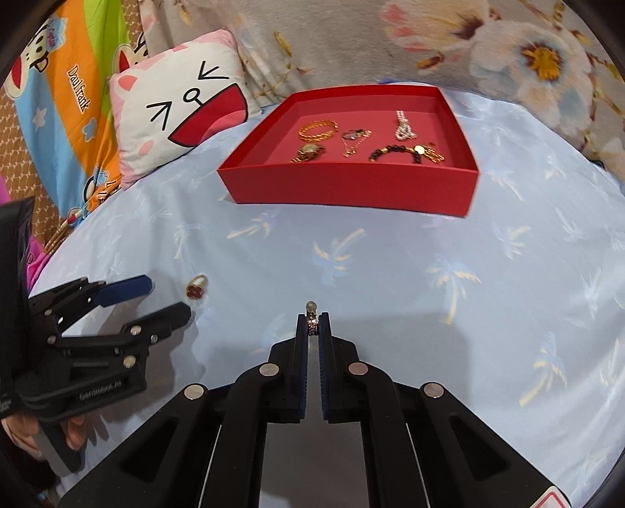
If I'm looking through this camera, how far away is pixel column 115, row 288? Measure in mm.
149 mm

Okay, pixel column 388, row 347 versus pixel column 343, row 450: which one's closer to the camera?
Pixel column 343, row 450

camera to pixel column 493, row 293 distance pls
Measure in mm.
135 mm

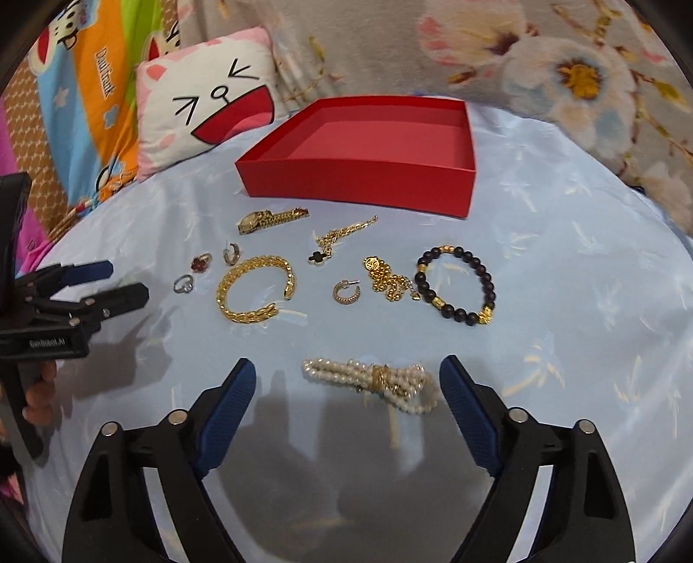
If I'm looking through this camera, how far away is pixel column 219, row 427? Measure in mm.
70 mm

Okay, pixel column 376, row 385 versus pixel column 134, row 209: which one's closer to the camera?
Pixel column 376, row 385

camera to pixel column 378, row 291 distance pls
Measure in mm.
177 mm

